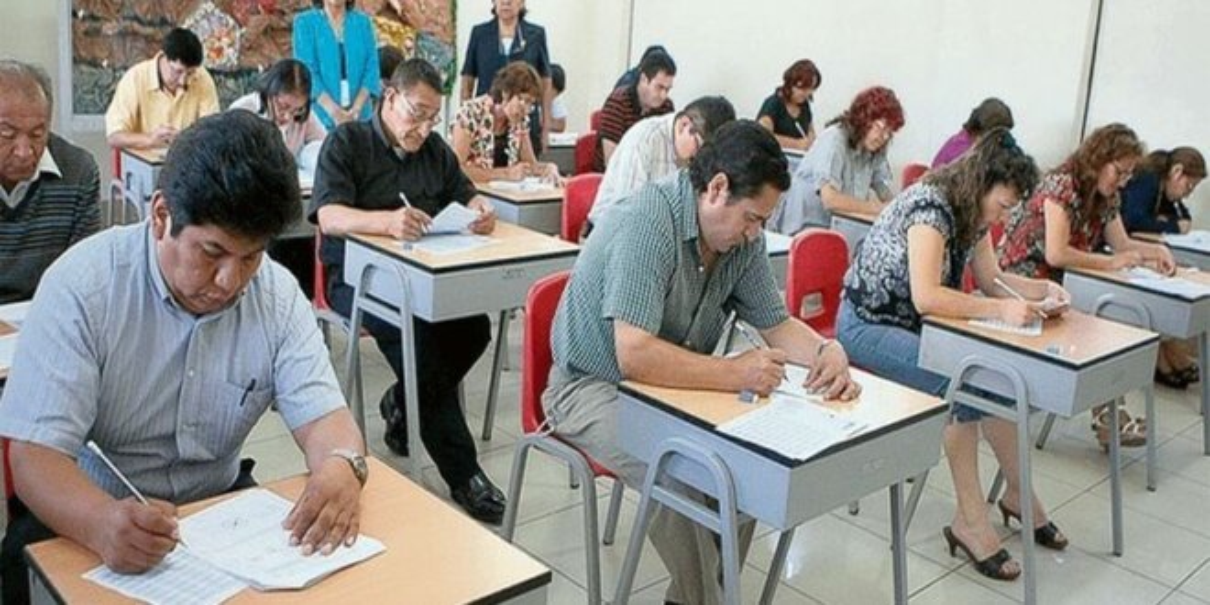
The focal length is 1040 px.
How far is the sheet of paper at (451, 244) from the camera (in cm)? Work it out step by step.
Opposite edges: (400, 244), (492, 241)
Actual span: about 27.9 cm
Apparent span = sqrt((492 - 400)^2 + (244 - 241)^2) = 92 px
Depth = focal length * actual span / apparent span = 1040 * 27.9 / 92 = 315.4 cm
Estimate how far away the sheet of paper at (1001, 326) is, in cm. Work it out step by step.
Opposite edges: (969, 324), (1042, 326)
Actual span: about 20.4 cm
Apparent span = sqrt((1042 - 969)^2 + (326 - 324)^2) = 73 px
Depth = focal length * actual span / apparent span = 1040 * 20.4 / 73 = 290.6 cm
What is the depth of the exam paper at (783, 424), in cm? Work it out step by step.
Opposite edges: (717, 428), (867, 423)
Actual span: about 28.0 cm
Apparent span = sqrt((867 - 717)^2 + (428 - 423)^2) = 150 px
Depth = focal length * actual span / apparent span = 1040 * 28.0 / 150 = 194.1 cm
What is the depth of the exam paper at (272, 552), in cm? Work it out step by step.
Opposite edges: (180, 523), (384, 549)
Actual span: about 27.1 cm
Apparent span = sqrt((384 - 180)^2 + (549 - 523)^2) = 206 px
Depth = focal length * actual span / apparent span = 1040 * 27.1 / 206 = 136.8 cm
